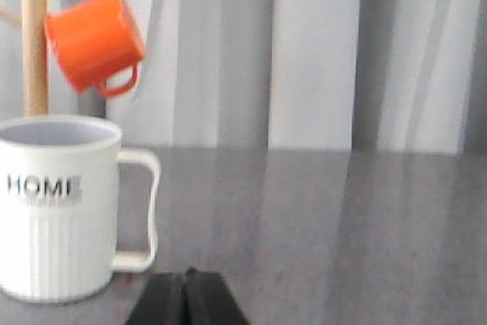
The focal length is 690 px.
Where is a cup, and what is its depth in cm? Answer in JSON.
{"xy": [53, 162], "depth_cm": 39.7}
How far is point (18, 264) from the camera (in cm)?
41.9
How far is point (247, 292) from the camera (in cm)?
44.8
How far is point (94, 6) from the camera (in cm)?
59.3
